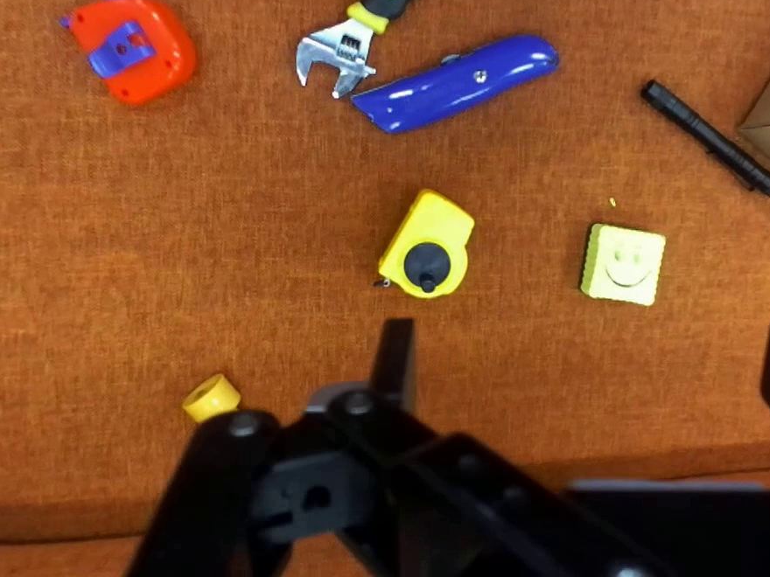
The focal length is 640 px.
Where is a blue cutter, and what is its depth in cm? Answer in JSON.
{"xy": [458, 84], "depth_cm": 40.8}
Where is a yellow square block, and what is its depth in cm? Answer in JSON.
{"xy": [624, 264], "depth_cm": 44.6}
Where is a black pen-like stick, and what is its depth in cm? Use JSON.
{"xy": [711, 137], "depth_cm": 45.6}
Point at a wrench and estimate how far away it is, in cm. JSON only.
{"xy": [366, 22], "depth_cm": 39.5}
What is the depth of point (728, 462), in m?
0.504
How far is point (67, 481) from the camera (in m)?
0.401
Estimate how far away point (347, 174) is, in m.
0.417
